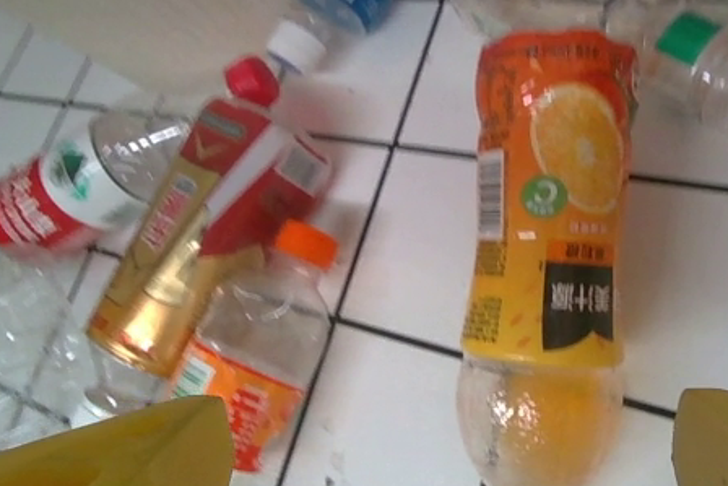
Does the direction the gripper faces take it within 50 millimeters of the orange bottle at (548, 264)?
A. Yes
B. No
B
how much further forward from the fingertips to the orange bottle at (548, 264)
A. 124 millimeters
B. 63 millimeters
A
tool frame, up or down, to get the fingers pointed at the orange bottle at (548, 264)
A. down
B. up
A
